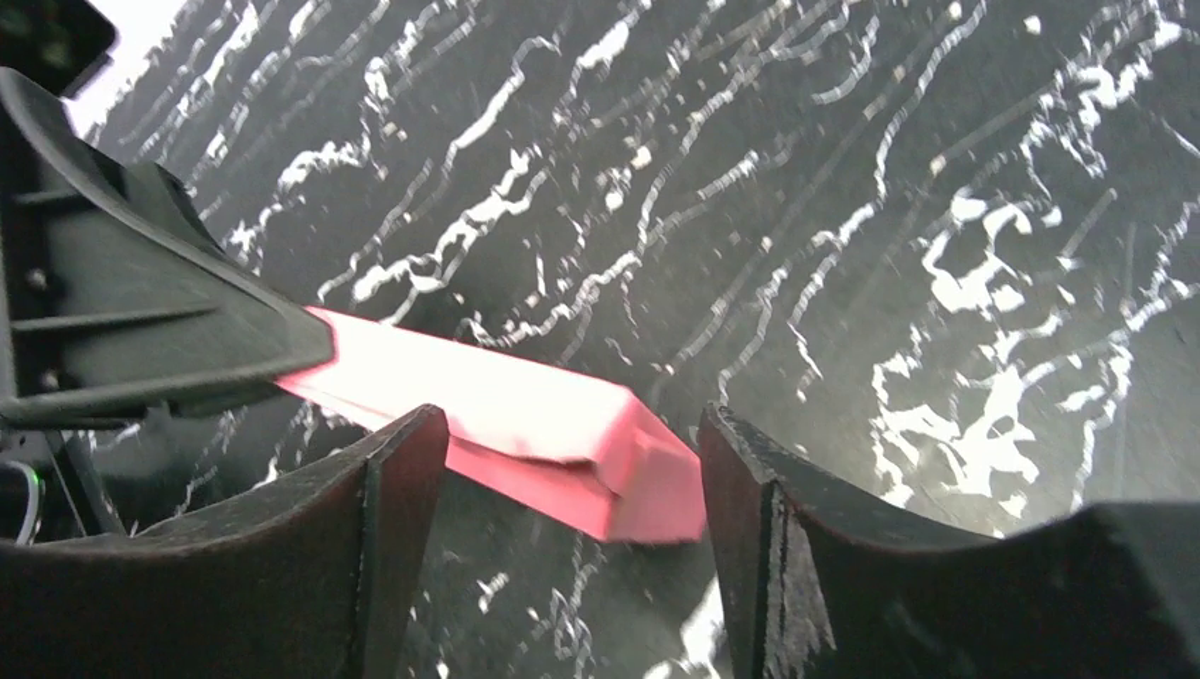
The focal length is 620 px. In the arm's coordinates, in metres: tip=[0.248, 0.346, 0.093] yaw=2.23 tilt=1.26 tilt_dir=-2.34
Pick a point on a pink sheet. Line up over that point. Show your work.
Pink sheet: pixel (561, 442)
Spot straight below the gripper: (568, 418)
Error right in the image ≈ 0.001 m
Error up in the image ≈ -0.007 m
Image right, in the arm's axes = (cos(yaw), sin(yaw)) = (cos(2.23), sin(2.23)) = (-0.612, 0.790)
Image up, in the arm's axes = (-sin(yaw), cos(yaw)) = (-0.790, -0.612)
Move = error right × image right + error up × image up = 0.001 × (-0.612, 0.790) + (-0.007) × (-0.790, -0.612) = (0.005, 0.005) m
New position = tip + move = (0.248, 0.346) + (0.005, 0.005) = (0.253, 0.351) m
Distance to move = √(0.005² + 0.005²) = 0.007 m
Already lined up (within 0.02 m)? 0.007 < 0.02, so yes
